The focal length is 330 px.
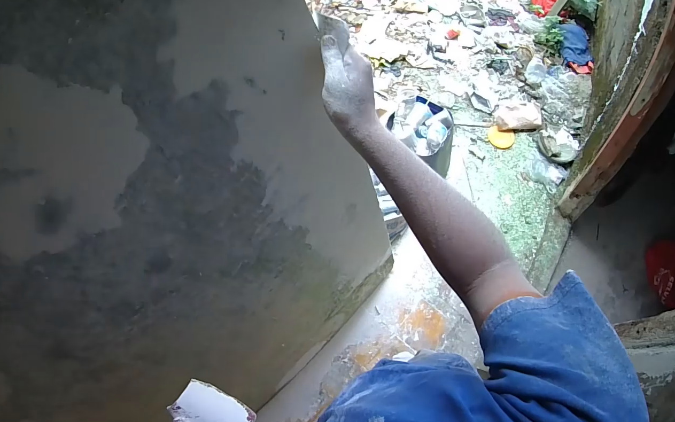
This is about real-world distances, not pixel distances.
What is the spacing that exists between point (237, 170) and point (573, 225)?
5.558 ft

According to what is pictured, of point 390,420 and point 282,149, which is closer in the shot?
point 390,420

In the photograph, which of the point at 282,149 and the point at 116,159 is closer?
the point at 116,159

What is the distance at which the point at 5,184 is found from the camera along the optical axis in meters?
0.160

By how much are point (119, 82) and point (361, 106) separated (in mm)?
242

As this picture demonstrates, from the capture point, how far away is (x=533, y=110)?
1.627m

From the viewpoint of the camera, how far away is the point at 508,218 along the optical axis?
4.895ft

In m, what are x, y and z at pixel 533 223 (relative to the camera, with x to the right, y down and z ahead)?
(1.008, 0.049, 1.450)

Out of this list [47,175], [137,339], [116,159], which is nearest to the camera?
[47,175]

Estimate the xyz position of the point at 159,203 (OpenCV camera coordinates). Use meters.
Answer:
(-0.189, -0.009, 0.315)

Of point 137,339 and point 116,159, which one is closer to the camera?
point 116,159

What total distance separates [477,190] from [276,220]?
53.68 inches

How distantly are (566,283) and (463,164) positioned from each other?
1.528 metres

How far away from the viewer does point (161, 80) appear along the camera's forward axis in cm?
24.2

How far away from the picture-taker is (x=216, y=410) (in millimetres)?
324

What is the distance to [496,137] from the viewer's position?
167.8 centimetres

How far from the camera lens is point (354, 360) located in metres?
1.389

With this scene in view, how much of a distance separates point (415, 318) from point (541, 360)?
1.304m

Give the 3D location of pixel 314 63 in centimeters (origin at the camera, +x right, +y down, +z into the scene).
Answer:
(-2.2, -18.5, 38.2)

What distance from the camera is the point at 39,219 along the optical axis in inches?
7.89

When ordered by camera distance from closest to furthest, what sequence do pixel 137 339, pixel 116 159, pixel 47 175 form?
pixel 47 175 < pixel 116 159 < pixel 137 339

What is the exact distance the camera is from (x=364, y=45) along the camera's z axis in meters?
2.087

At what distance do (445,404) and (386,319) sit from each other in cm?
127.7
